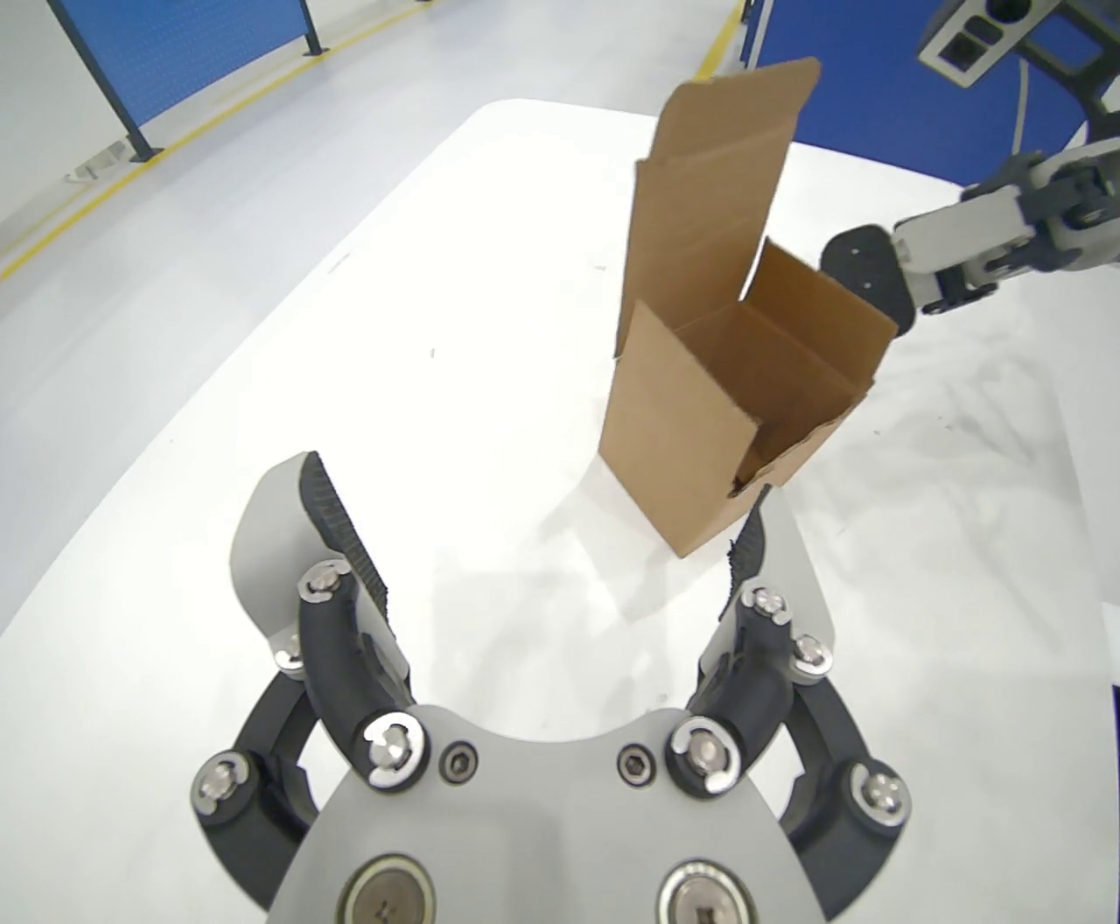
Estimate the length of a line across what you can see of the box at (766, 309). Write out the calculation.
Physical size: about 11.1 cm
Endpoints: (623, 291), (895, 327)
Size in pixels = sqrt((895 - 623)^2 + (327 - 291)^2) = 274 px
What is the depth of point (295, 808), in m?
0.07
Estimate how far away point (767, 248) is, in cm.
19.4
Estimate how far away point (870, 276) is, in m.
0.20
